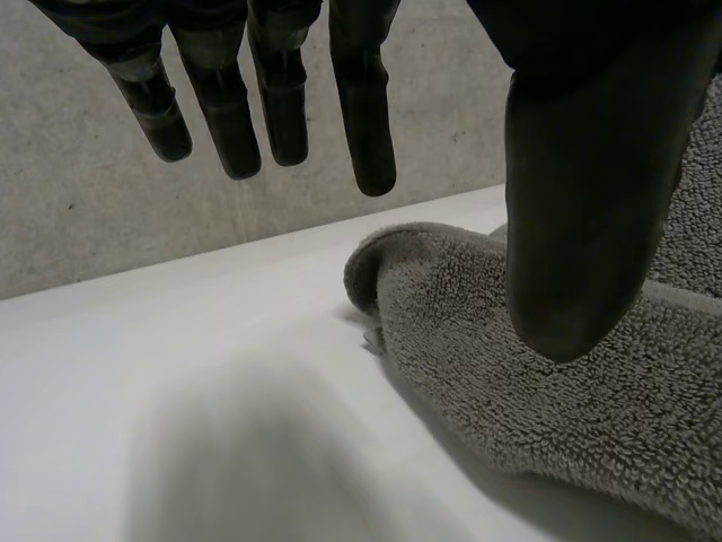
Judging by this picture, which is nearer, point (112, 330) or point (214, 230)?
point (112, 330)

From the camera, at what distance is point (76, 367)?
1.189 ft

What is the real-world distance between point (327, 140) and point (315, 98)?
0.065 m

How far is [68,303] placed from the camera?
0.520m

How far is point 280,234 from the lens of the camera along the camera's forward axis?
0.707 m

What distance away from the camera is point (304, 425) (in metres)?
0.260

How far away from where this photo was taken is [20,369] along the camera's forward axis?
0.373 metres

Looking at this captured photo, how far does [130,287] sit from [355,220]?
13.91 inches

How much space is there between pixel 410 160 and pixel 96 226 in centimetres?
49.9

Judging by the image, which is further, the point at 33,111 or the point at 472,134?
the point at 472,134

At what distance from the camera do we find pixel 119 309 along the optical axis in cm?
47.4

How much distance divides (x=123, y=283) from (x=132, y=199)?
0.123 metres

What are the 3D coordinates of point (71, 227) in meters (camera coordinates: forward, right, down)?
(0.581, -0.384, -0.063)

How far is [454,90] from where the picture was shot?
0.786 metres

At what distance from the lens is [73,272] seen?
1.947 feet

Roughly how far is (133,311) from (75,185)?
0.756 feet

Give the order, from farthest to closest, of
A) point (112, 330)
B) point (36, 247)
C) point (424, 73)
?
point (424, 73), point (36, 247), point (112, 330)

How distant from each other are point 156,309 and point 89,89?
31.6 cm

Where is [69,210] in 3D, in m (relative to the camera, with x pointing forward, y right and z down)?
(0.575, -0.384, -0.084)

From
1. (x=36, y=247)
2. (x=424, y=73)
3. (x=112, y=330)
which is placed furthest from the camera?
(x=424, y=73)

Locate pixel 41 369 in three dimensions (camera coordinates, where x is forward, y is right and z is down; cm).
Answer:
(36.7, -26.9, 8.0)

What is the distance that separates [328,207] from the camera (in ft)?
2.410

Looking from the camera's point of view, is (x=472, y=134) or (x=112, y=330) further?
(x=472, y=134)
